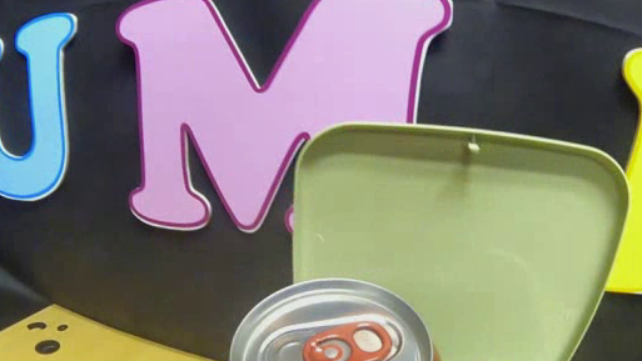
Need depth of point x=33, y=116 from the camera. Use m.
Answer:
0.447 metres
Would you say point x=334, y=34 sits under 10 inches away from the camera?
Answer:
no
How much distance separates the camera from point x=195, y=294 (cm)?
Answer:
50.2 centimetres
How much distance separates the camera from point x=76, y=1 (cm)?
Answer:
39.2 centimetres
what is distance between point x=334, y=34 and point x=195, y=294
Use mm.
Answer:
403 millimetres
